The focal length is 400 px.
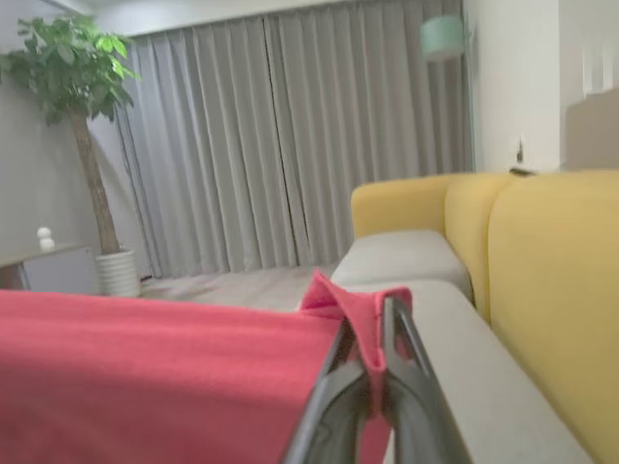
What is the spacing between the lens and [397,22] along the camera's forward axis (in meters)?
3.244

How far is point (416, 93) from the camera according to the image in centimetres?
326.4

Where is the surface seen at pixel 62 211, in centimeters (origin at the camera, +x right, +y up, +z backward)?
(-170.1, 12.9, -310.0)

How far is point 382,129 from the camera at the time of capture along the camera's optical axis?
11.008ft

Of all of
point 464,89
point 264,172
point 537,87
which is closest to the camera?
point 537,87

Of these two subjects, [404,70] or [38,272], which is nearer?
[38,272]

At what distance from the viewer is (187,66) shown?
365.2 centimetres

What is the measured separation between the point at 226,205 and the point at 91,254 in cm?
119.7

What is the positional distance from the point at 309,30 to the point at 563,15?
2396 millimetres

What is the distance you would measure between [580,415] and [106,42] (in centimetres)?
343.8

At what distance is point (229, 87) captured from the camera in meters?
3.594

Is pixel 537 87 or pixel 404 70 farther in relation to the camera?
pixel 404 70

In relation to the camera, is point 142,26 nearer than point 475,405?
No

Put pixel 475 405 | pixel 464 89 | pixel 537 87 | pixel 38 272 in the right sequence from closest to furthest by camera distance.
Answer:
pixel 475 405 < pixel 537 87 < pixel 38 272 < pixel 464 89

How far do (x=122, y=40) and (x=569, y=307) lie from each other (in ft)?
11.466

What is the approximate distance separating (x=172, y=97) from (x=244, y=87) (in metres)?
0.633

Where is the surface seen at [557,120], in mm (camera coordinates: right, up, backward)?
(887, 407, -1377)

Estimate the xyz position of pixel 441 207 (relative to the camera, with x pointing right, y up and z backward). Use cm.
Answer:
(82.4, 15.8, -246.4)

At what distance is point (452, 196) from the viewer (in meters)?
2.065

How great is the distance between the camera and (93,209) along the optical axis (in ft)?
10.488

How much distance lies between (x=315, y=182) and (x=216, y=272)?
48.55 inches

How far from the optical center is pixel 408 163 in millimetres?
3337

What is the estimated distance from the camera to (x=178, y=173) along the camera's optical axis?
378.0 centimetres
